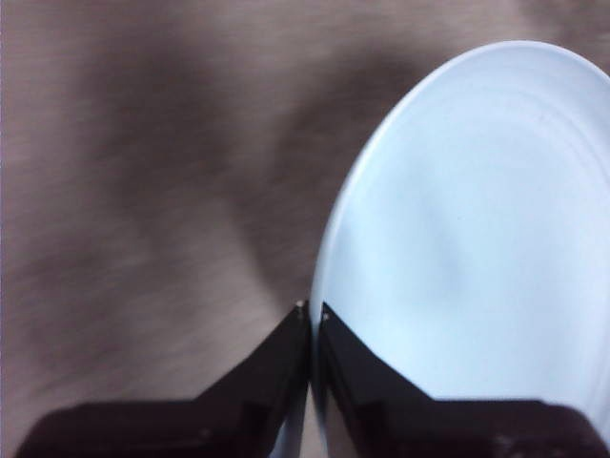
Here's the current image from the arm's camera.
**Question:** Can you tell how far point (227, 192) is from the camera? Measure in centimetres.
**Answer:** 23 centimetres

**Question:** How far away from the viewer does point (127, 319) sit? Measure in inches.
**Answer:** 8 inches

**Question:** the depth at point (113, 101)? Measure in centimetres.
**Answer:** 23 centimetres

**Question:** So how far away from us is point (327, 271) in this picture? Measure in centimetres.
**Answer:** 13 centimetres

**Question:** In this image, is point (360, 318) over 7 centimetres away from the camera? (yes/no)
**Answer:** Yes

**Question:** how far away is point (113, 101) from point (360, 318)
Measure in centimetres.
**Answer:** 17 centimetres

